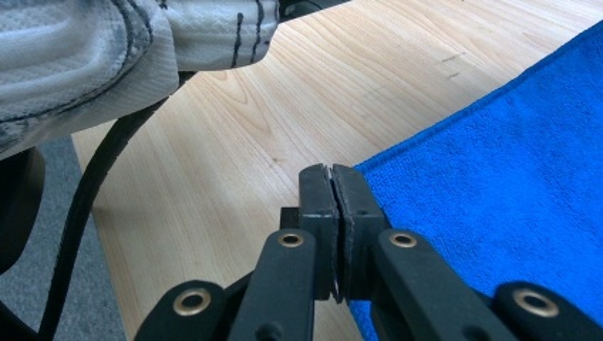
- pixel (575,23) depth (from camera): 32.8 cm.
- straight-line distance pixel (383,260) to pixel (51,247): 106.1 cm.
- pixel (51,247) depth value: 83.9 cm.
